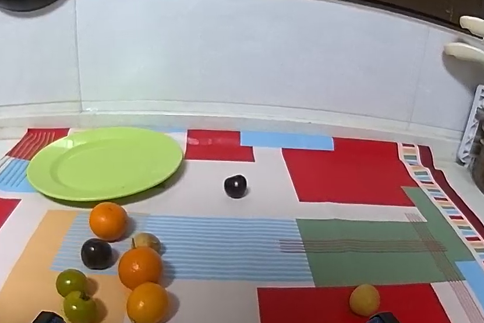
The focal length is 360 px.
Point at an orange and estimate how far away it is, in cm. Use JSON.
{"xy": [109, 217], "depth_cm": 35.0}
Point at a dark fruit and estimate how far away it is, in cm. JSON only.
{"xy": [95, 252], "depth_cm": 32.0}
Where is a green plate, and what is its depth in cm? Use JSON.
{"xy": [112, 162], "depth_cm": 50.5}
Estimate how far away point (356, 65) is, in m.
0.53
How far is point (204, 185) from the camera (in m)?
0.47
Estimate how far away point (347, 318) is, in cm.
29.2
